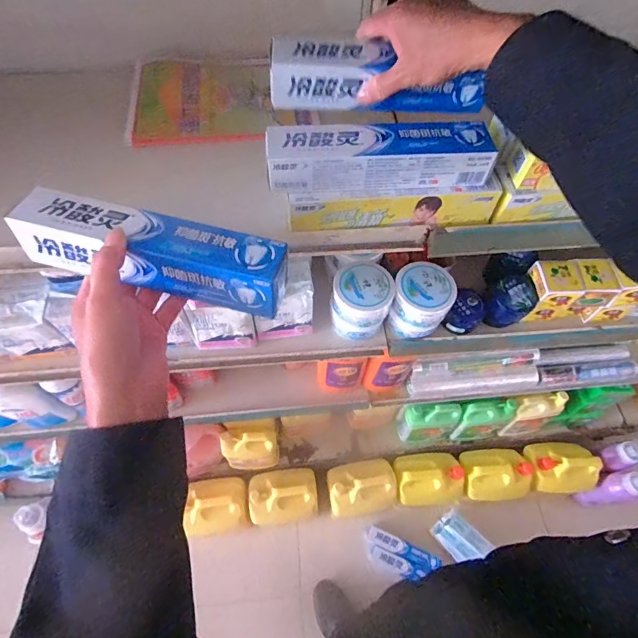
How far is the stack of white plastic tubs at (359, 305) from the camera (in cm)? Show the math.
Endpoints: (361, 262), (361, 340)
Real span ≈ 12.8 cm
Span in pixels = 340 - 262 = 78 px
Focal length ≈ 410 px
Depth = focal length · real span / span in pixels = 410 · 12.8 / 78 = 67.3 cm
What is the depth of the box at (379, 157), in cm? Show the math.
Endpoints: (265, 160), (496, 156)
Real span ≈ 23.8 cm
Span in pixels = √((496 - 265)² + (160 - 156)²) = 231 px
Depth = focal length · real span / span in pixels = 410 · 23.8 / 231 = 42.2 cm
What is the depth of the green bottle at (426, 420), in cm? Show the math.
Endpoints: (398, 423), (460, 421)
Real span ≈ 18.2 cm
Span in pixels = √((460 - 398)² + (423 - 421)²) = 62 px
Depth = focal length · real span / span in pixels = 410 · 18.2 / 62 = 120.4 cm
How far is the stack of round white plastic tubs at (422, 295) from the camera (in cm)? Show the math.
Endpoints: (421, 261), (421, 338)
Real span ≈ 12.7 cm
Span in pixels = 338 - 261 = 77 px
Depth = focal length · real span / span in pixels = 410 · 12.7 / 77 = 67.6 cm
